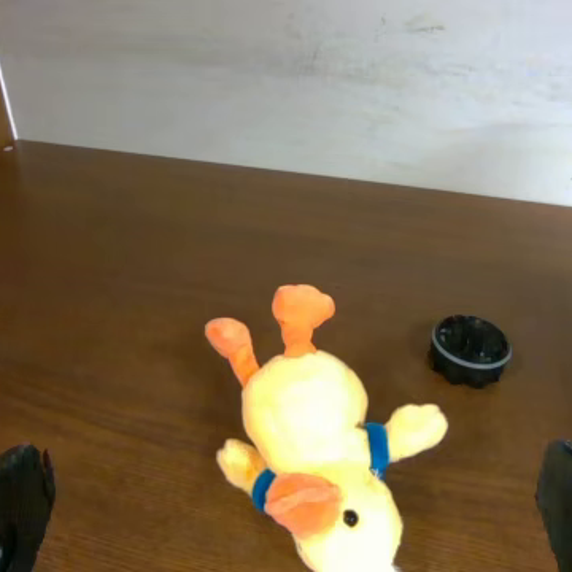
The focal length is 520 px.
How do I get my jaws over to the toy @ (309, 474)? Need all three directions. A rough figure will do.
Right: 5 millimetres, down: 105 millimetres, forward: 101 millimetres.
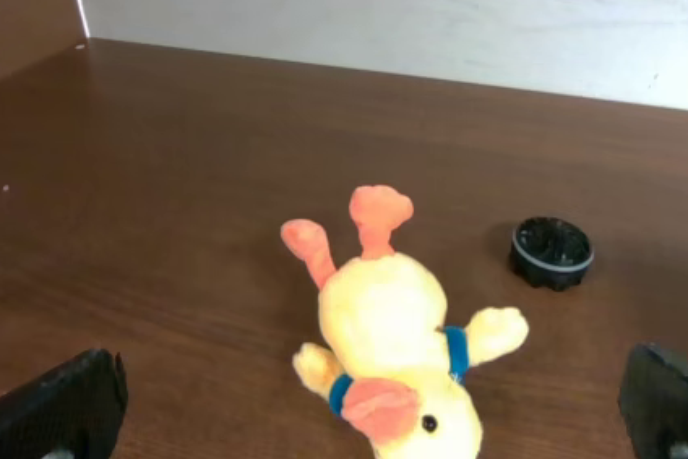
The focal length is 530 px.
How do I get my jaws over to the yellow plush duck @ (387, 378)? Need all three directions. A rough figure will do.
Right: 5 millimetres, down: 109 millimetres, forward: 104 millimetres.
